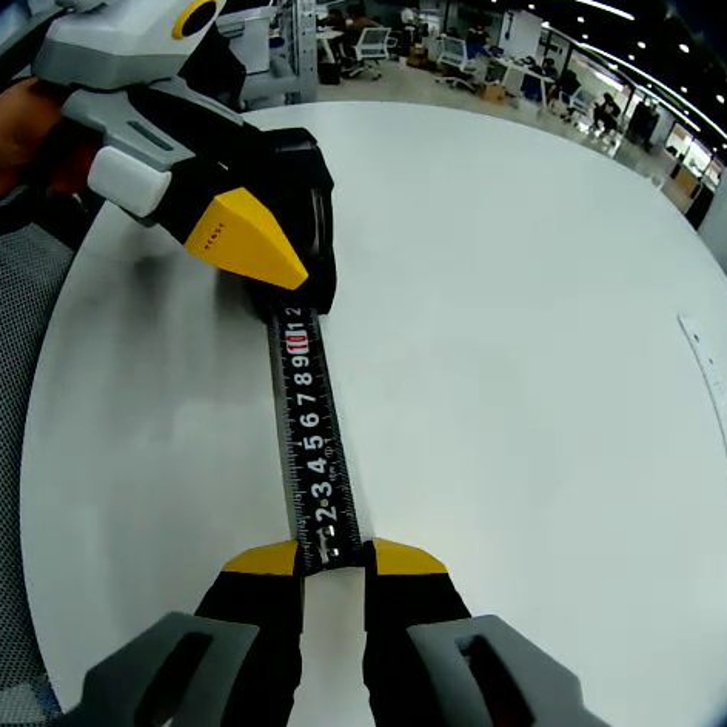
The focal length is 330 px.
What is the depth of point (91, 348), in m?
0.168
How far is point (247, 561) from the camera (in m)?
0.084
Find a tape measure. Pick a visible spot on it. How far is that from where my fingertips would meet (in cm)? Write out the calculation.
Where the fingertips would meet: pixel (343, 528), depth ≈ 12.5 cm
Tape measure: pixel (316, 472), depth ≈ 12.1 cm
Ahead = object depth − fingertip depth = 12.1 − 12.5 = -0.4 cm
Right of the fingertips ≈ -1.1 cm
Down from the fingertips ≈ -2.6 cm
Straight-line distance = √(ahead² + right² + down²) = √((-0.4)² + (-1.1)² + (-2.6)²) = 2.9 cm
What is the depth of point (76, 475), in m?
0.135
